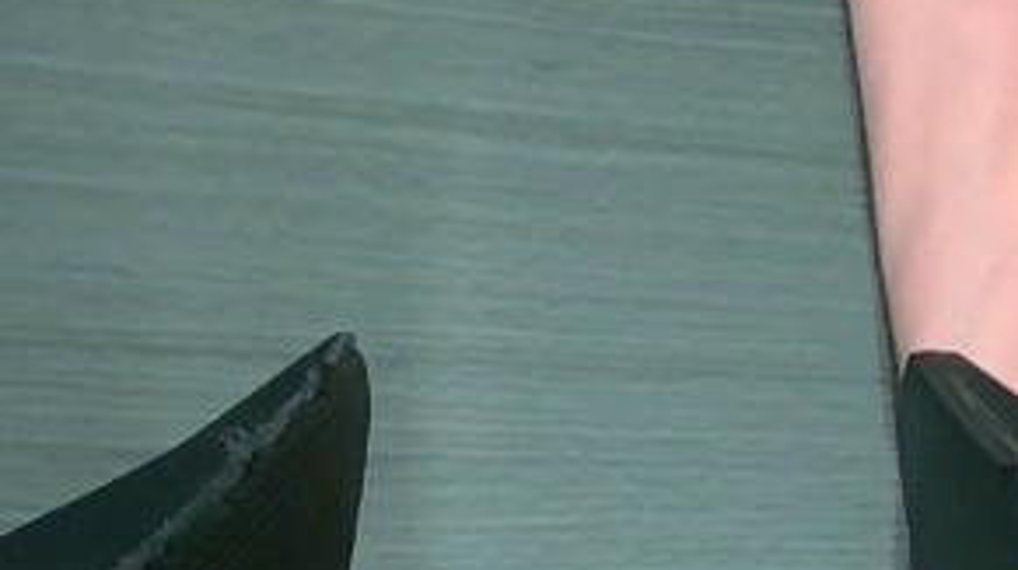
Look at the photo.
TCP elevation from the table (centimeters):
22.2
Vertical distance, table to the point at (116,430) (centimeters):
0.0
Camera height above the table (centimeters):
36.6
